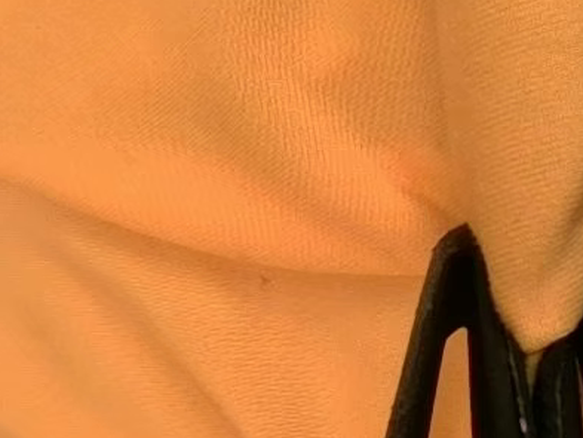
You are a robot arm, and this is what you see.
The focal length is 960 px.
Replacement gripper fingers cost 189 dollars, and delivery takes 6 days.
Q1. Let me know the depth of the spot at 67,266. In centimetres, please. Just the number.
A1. 17.0

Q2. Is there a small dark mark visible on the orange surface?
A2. Yes, there is a small dark mark on the orange surface.

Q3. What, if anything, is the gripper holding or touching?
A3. The gripper is touching a piece of orange fabric, part of which appears to be between its fingers.

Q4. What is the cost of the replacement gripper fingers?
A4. The replacement gripper fingers cost 189 dollars.

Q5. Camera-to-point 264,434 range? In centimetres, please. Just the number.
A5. 15.3

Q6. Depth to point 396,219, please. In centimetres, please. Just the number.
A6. 12.9

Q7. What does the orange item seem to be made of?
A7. Woven or knitted fabric

